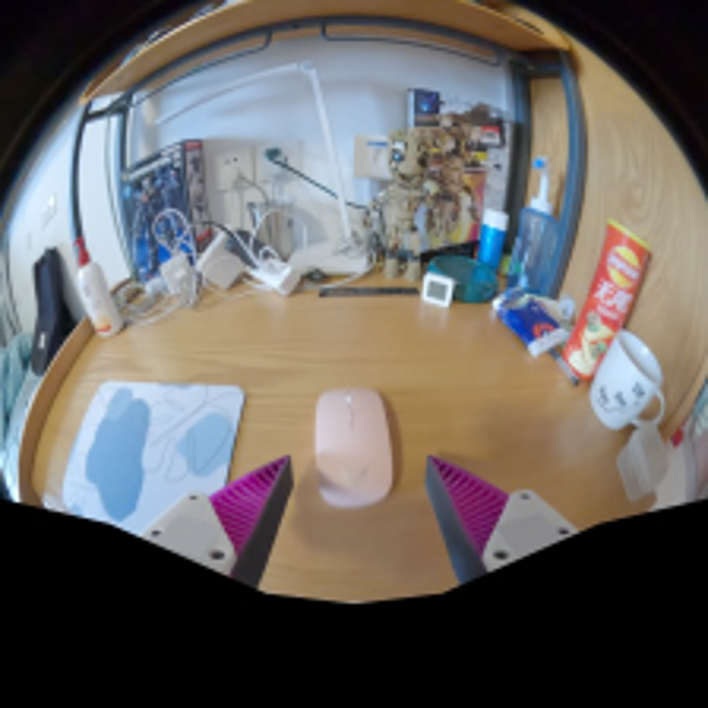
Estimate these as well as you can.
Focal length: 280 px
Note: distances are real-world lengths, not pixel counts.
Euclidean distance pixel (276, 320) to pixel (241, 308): 7.6 cm.
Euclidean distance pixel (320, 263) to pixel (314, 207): 14.7 cm.
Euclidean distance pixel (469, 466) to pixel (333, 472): 11.7 cm.
